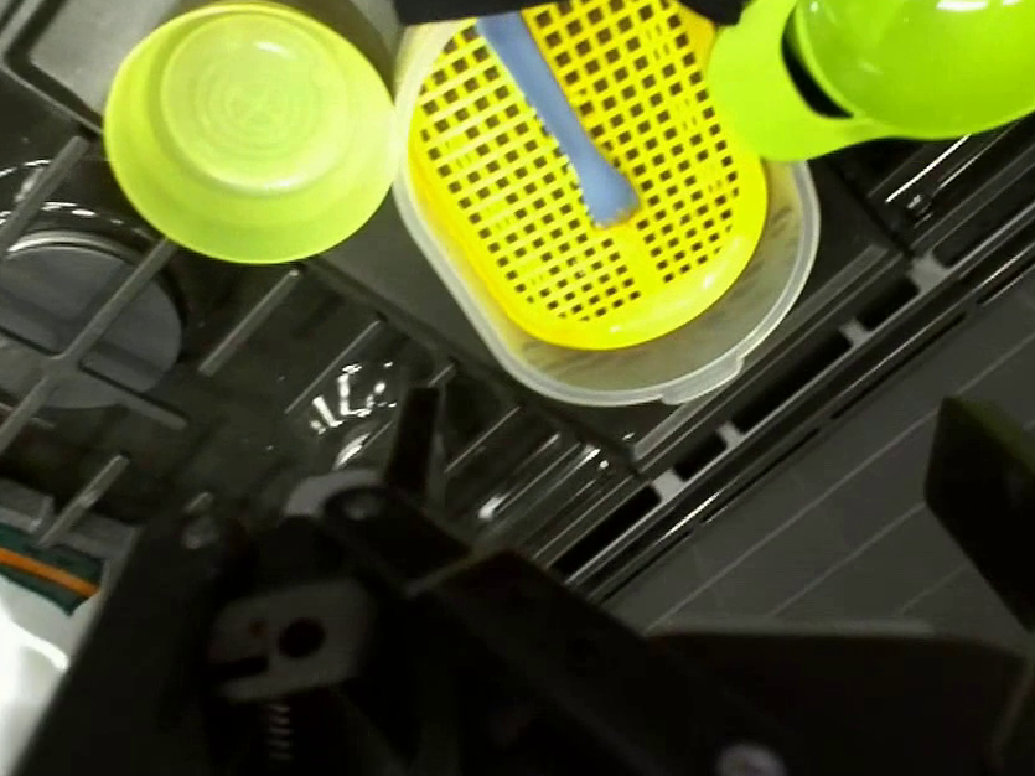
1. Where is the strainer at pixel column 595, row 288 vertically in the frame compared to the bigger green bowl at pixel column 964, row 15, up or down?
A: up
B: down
B
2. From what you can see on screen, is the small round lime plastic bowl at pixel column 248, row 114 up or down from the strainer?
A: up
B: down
A
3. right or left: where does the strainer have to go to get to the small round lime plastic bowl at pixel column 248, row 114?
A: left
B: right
A
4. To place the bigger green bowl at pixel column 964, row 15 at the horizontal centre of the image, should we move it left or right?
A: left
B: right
A
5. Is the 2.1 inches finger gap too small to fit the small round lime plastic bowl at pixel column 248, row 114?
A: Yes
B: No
A
